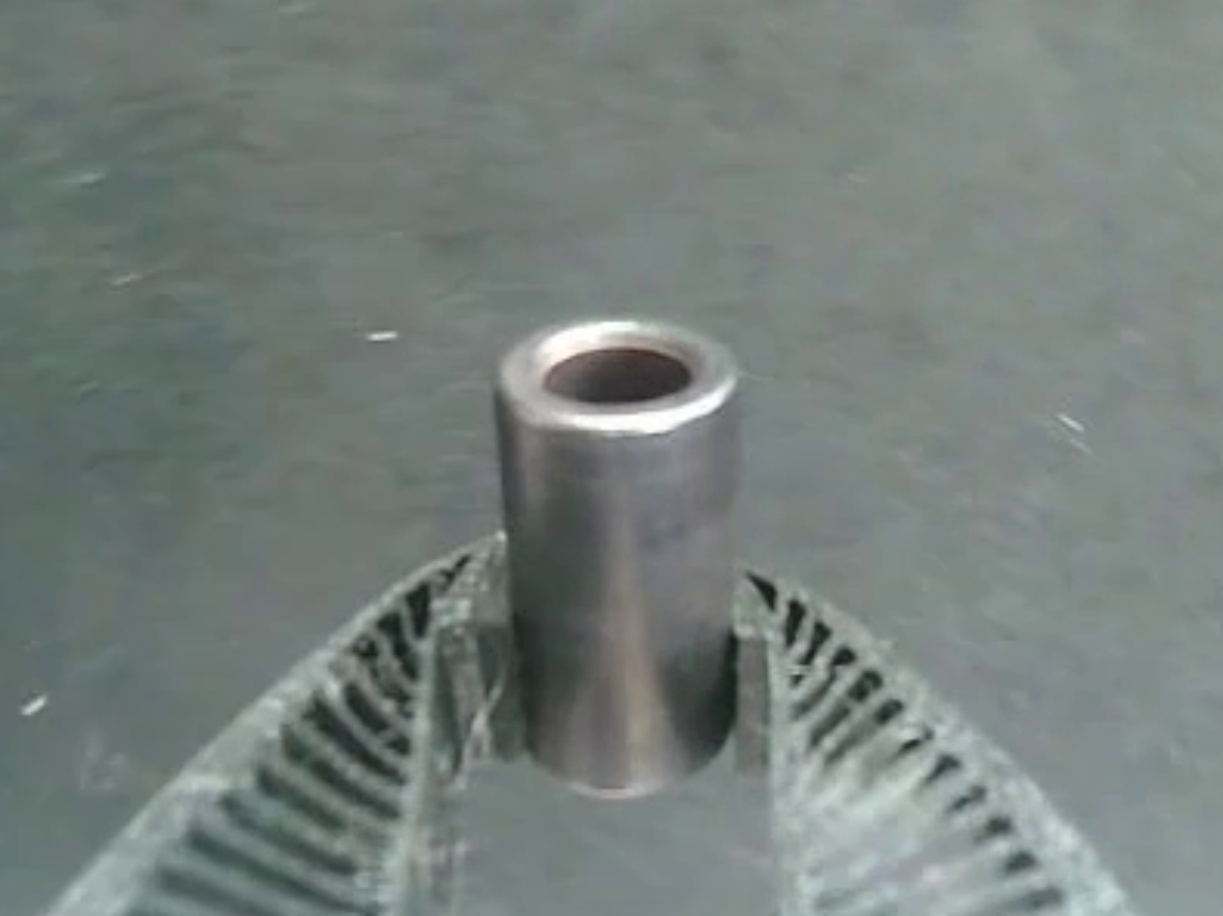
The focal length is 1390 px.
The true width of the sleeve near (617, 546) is 2.0 centimetres.
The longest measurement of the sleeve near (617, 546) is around 4.2 centimetres.
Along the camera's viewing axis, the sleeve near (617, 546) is 11.3 centimetres out.
